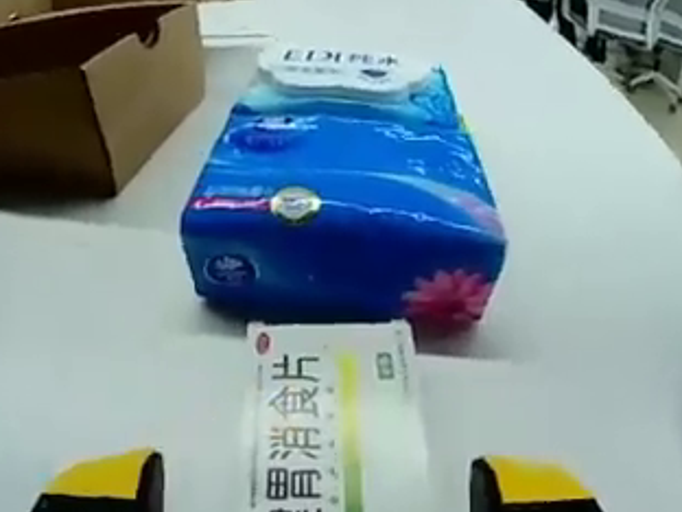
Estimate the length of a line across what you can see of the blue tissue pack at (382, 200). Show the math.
Actual size ≈ 13.1 cm
Opposite edges: (185, 208), (493, 197)
Size in pixels = √((493 − 185)² + (208 − 197)²) = 308 px
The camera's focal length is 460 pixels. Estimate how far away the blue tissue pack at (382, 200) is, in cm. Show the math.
Distance from the camera = focal length × actual size / size in pixels = 460 × 13.1 / 308 = 19.6 cm
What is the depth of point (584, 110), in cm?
39.3
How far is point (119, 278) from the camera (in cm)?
23.4
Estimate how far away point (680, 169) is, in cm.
32.4
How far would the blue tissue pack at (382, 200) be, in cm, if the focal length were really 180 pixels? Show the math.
Distance from the camera = focal length × actual size / size in pixels = 180 × 13.1 / 308 = 7.7 cm
